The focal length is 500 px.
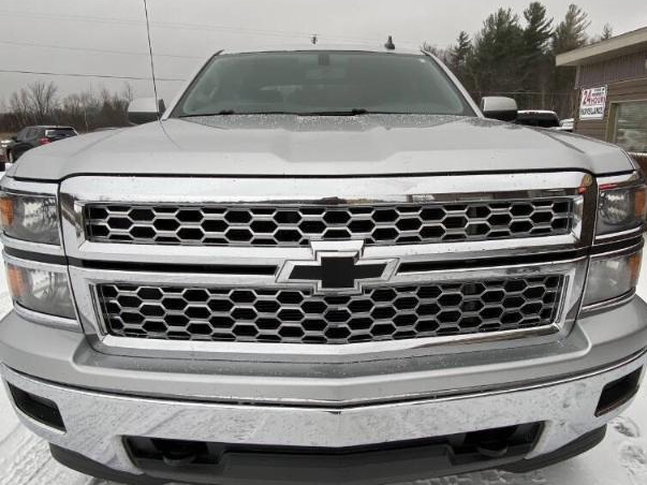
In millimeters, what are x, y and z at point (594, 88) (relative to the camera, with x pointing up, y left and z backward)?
(3748, -6609, -11895)

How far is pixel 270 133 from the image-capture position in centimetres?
170

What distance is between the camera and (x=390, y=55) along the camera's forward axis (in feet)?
10.3

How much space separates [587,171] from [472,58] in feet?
171

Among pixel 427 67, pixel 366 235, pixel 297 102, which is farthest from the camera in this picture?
pixel 427 67

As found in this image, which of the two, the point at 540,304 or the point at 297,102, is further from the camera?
the point at 297,102

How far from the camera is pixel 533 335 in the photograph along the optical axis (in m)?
1.47

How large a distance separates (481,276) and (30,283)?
4.32 ft

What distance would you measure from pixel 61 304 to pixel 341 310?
81cm

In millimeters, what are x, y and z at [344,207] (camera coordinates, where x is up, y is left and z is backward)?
(92, -58, -1313)

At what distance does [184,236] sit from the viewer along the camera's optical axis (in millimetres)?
1397

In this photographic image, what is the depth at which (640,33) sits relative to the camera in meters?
9.34

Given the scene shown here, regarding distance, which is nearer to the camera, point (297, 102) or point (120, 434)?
point (120, 434)

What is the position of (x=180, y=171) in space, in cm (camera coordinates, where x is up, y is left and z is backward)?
(20, 39, -139)

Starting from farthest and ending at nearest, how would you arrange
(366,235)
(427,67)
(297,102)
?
(427,67)
(297,102)
(366,235)

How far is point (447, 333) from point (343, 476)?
1.60 ft

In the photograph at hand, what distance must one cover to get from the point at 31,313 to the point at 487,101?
237 cm

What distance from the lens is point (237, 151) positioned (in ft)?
4.78

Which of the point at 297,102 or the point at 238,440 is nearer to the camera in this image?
the point at 238,440

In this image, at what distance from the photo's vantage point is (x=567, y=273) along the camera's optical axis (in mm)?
1452

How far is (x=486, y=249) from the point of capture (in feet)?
4.50

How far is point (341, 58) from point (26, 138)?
21.1 meters

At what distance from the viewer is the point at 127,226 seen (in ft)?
4.63
